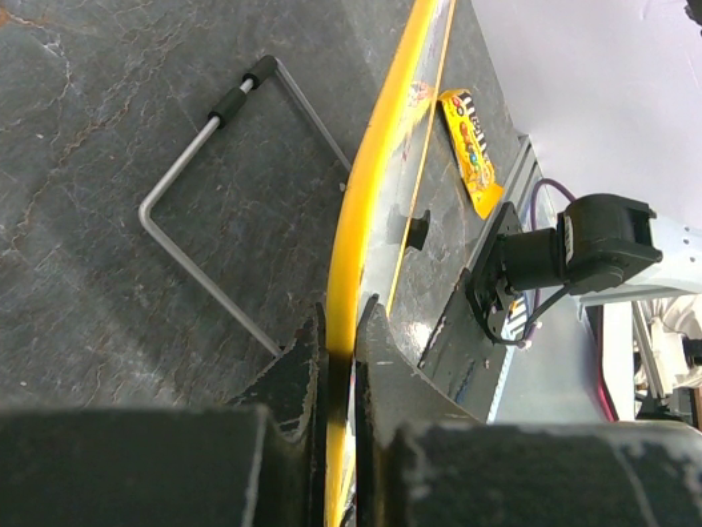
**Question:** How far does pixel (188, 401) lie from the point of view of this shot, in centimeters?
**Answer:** 23.2

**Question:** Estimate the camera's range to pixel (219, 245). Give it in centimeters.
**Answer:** 26.1

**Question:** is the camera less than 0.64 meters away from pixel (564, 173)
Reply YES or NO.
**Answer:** NO

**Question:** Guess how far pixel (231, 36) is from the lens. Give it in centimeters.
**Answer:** 29.2

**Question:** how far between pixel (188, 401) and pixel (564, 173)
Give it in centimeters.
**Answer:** 73.6

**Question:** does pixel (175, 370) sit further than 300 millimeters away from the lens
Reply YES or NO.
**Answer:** NO

